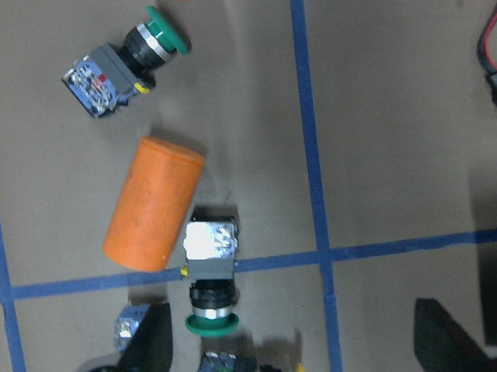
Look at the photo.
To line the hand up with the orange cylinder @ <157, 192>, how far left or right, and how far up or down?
left 3.1 inches, then up 1.2 inches

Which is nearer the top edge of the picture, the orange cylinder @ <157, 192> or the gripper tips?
the orange cylinder @ <157, 192>

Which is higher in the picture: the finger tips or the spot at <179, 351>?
the finger tips

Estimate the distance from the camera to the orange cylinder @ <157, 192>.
10.1 inches

